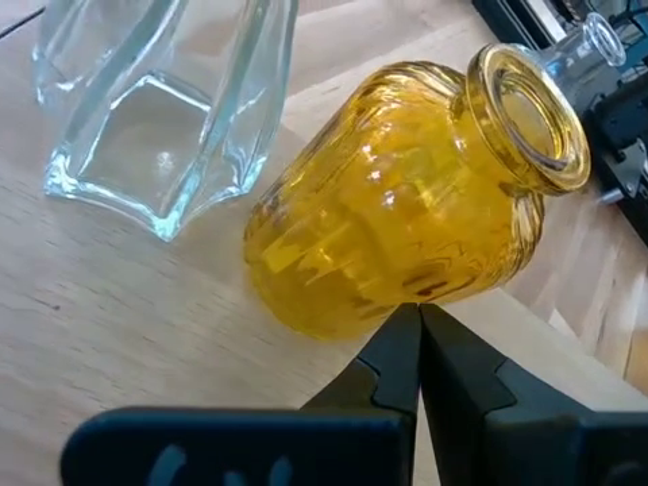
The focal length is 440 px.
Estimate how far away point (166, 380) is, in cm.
12.0
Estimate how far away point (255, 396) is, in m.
0.133
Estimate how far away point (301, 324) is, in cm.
14.3
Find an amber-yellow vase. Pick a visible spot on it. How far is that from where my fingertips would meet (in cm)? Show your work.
Where the fingertips would meet: pixel (424, 323), depth ≈ 11.0 cm
Amber-yellow vase: pixel (396, 228), depth ≈ 10.9 cm
Forward = object depth - fingertip depth = 10.9 - 11.0 = -0.1 cm
Right of the fingertips ≈ -0.7 cm
Down from the fingertips ≈ -2.3 cm
Distance = sqrt(forward^2 + right^2 + down^2) = sqrt((-0.1)^2 + (-0.7)^2 + (-2.3)^2) = 2.4 cm
